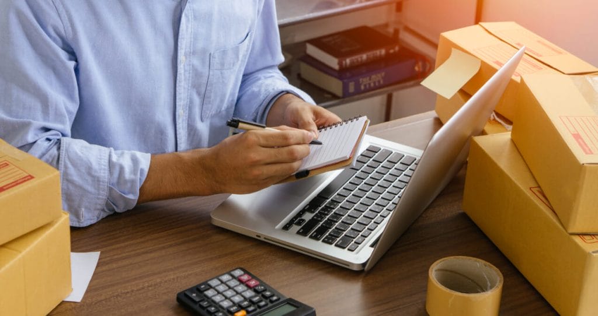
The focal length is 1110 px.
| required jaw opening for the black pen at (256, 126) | 0.01 metres |
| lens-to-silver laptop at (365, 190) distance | 1.39 metres |
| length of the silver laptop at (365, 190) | 0.39 metres |
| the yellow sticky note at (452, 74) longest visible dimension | 0.07 metres |
